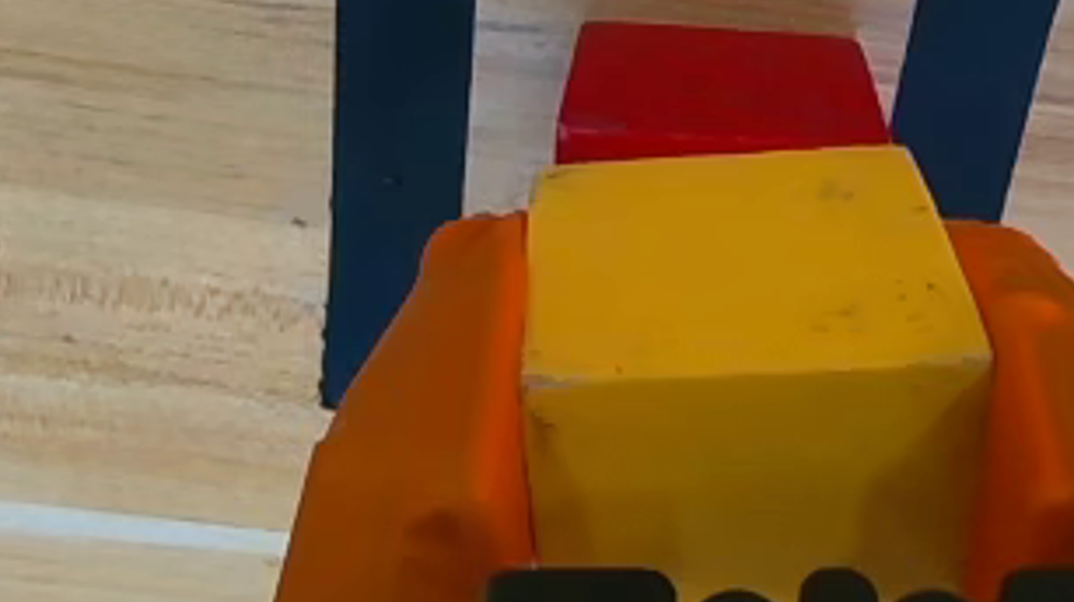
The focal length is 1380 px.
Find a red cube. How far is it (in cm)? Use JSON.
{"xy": [718, 92], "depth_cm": 17.5}
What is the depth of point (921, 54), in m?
0.199
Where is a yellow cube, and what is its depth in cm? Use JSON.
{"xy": [750, 327], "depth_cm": 11.6}
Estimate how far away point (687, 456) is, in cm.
11.7
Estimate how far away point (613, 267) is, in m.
0.122
